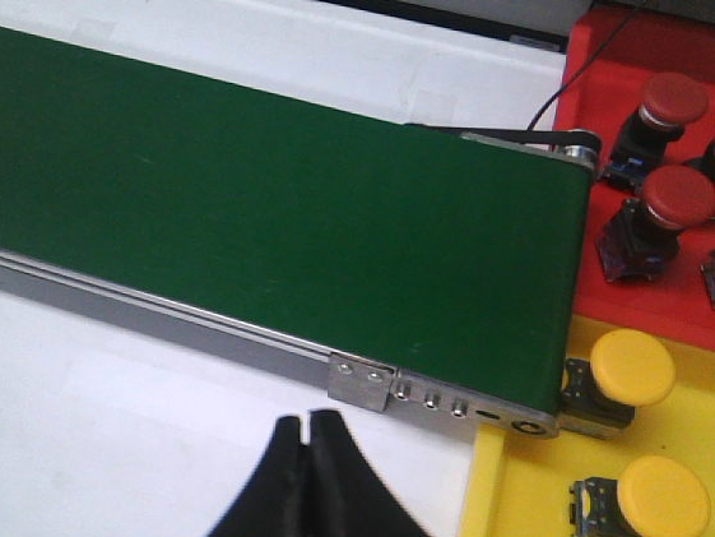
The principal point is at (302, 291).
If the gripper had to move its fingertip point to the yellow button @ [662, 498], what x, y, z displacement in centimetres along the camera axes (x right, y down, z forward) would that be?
(15.0, 5.6, 15.4)
